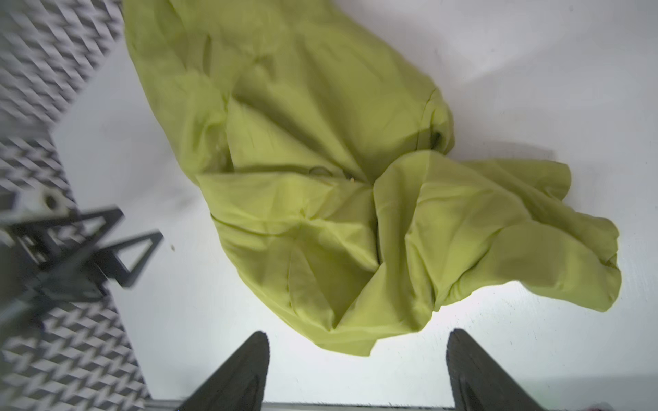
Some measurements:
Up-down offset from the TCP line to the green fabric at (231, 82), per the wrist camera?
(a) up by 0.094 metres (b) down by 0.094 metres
(a)
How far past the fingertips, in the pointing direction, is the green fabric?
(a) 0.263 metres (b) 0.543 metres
(a)
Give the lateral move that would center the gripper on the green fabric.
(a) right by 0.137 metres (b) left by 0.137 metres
(b)
